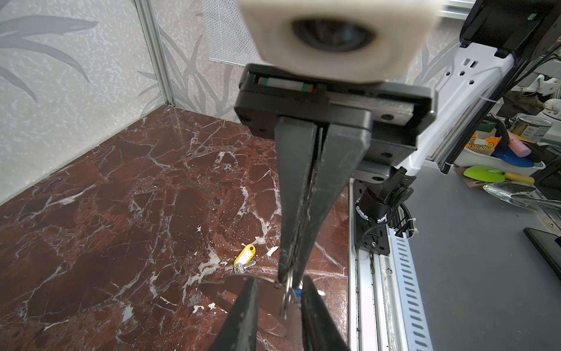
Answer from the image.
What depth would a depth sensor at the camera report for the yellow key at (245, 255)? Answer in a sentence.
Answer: That's 37.4 cm.
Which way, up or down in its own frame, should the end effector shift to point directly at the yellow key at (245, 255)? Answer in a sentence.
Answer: It's down in the gripper's frame.
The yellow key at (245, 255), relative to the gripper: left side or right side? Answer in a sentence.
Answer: The answer is left.
